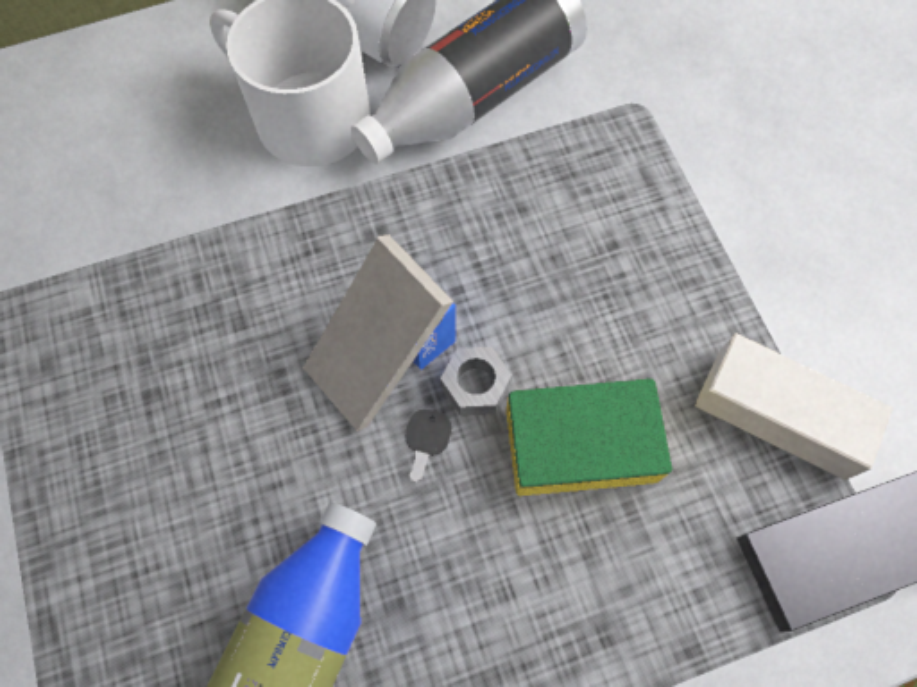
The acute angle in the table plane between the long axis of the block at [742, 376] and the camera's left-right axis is 28°.
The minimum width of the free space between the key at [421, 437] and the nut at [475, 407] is 0.3 in.
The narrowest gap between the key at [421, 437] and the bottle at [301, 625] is 1.5 in.
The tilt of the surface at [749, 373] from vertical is 90°.
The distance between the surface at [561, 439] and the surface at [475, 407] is 2.3 in.
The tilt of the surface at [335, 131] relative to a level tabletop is 90°.
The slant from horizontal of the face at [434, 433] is 0°.
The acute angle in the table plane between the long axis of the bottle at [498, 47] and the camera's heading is 49°.
